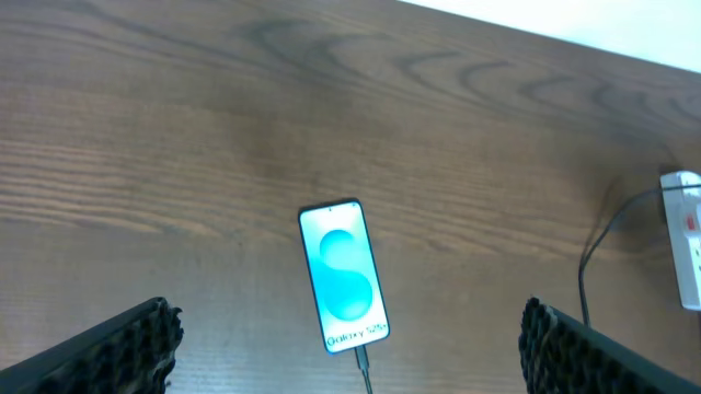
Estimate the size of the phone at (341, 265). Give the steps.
True span ≈ 16.0 cm
Endpoints: (328, 203), (359, 345)
Span in pixels = √((359 − 328)² + (345 − 203)²) = 145 px
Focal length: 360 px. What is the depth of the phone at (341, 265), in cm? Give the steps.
Depth = focal length × true span ÷ span in pixels = 360 × 16.0 ÷ 145 = 39.7 cm
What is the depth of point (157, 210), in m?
0.370
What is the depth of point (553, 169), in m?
0.512
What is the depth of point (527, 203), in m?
0.488
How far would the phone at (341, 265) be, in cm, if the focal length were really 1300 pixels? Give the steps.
Depth = focal length × true span ÷ span in pixels = 1300 × 16.0 ÷ 145 = 143.4 cm
